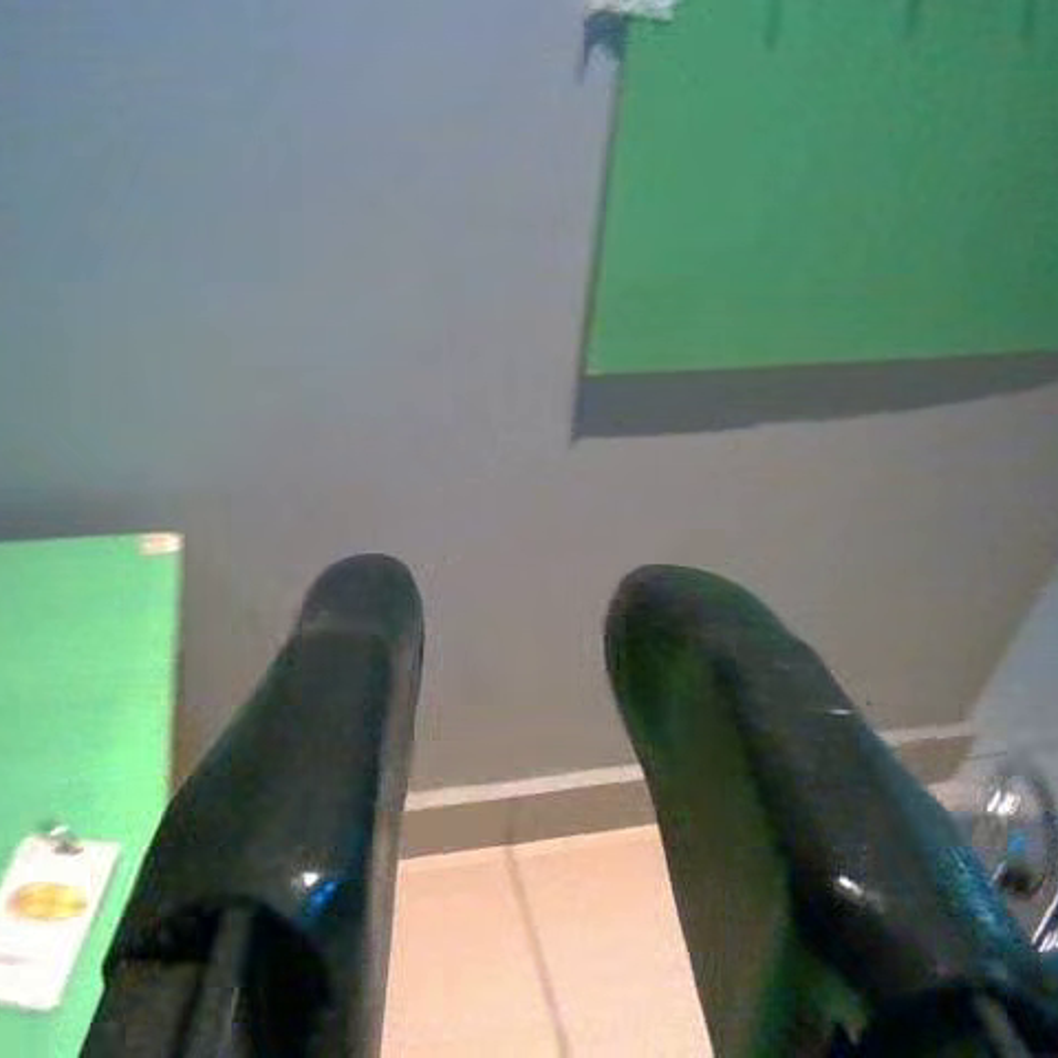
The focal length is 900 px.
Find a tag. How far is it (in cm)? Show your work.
Location: (18, 959)
Edge pixels: (1, 1003), (67, 840)
Apparent size = √((67 - 1)² + (1003 - 840)²) = 176 px
Actual size ≈ 8.3 cm
Distance = focal length · actual size / apparent size = 900 · 8.3 / 176 = 42.4 cm
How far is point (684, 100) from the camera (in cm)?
59.0
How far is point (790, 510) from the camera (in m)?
0.84
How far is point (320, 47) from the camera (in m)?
0.54
